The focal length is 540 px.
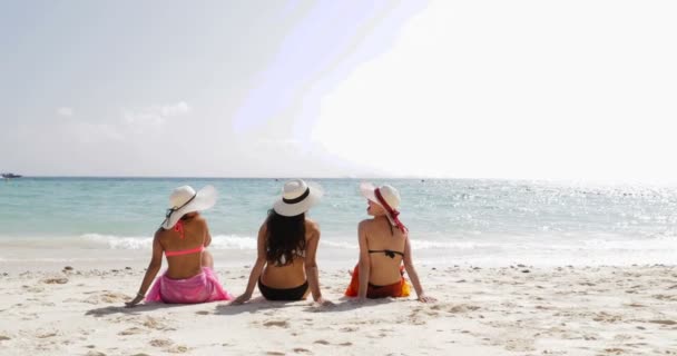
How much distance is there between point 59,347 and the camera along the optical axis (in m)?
3.73

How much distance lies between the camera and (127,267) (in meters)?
8.93

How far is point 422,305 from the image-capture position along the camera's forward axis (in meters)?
5.23

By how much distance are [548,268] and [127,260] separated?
24.7 feet

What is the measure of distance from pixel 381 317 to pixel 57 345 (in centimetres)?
250

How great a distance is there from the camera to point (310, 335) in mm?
4098

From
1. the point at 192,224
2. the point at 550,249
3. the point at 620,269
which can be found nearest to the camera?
the point at 192,224

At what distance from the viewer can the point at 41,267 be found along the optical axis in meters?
9.14

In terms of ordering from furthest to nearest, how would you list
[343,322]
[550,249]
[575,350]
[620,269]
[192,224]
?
[550,249]
[620,269]
[192,224]
[343,322]
[575,350]

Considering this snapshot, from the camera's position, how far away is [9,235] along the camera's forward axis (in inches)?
556

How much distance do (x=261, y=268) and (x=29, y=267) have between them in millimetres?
5731

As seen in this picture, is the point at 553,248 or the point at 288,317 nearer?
the point at 288,317

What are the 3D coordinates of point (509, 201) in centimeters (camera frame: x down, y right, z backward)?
(165, 1178, -3753)

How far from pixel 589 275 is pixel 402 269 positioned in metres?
3.56

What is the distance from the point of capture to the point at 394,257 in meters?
5.70

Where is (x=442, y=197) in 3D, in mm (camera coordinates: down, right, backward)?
(1446, 7726, -40406)

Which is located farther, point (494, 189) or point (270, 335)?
point (494, 189)

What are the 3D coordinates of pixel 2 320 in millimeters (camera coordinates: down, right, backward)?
(1186, -2782, -4512)

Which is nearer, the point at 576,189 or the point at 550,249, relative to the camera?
the point at 550,249

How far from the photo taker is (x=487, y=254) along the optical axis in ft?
39.4

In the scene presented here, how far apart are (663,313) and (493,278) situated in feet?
9.30

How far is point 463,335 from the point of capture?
162 inches

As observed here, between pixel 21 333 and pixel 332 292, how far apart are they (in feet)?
10.9
